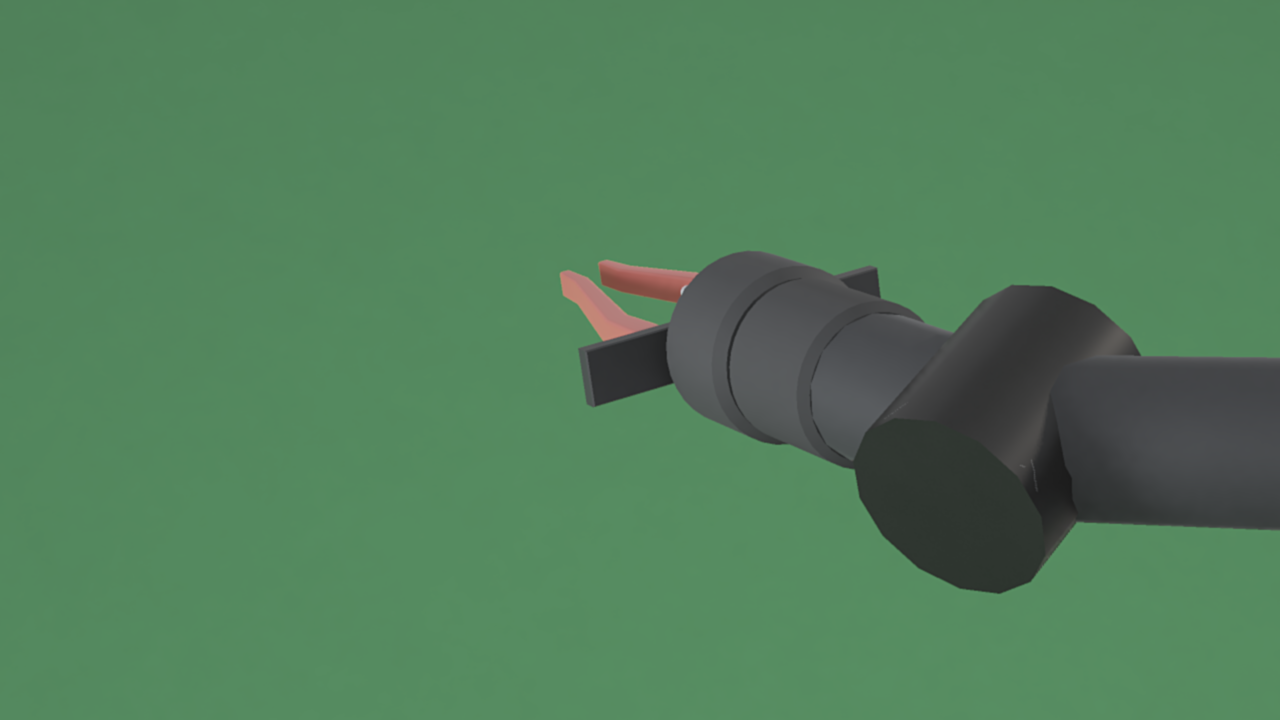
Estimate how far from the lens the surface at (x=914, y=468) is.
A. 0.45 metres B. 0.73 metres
B.
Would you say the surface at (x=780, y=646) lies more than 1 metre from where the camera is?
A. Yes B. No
A.
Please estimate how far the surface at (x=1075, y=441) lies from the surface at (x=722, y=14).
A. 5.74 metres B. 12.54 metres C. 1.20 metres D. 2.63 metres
D.
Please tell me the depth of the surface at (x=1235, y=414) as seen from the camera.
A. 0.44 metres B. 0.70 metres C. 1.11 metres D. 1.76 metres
B.
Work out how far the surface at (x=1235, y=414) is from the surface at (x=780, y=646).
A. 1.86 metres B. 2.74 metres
A.
